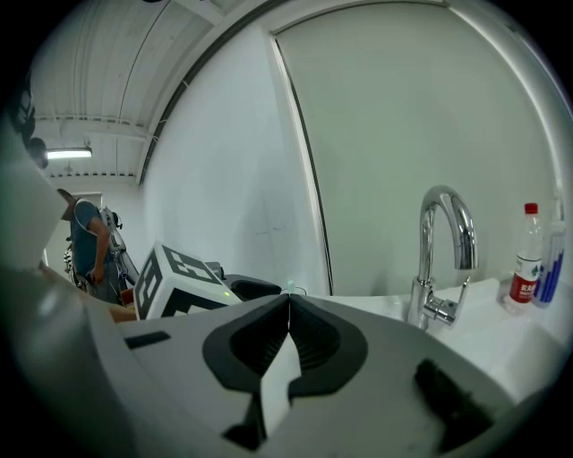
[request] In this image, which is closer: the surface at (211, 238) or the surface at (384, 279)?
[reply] the surface at (384, 279)
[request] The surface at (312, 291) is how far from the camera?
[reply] 388 millimeters
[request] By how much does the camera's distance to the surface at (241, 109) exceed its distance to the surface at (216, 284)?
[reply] 324 millimeters
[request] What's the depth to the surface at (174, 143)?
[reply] 889 millimeters
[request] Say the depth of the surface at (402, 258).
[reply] 372 millimeters
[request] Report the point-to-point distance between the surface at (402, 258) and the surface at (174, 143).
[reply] 1746 millimeters
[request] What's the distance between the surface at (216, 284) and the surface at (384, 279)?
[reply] 519 millimeters
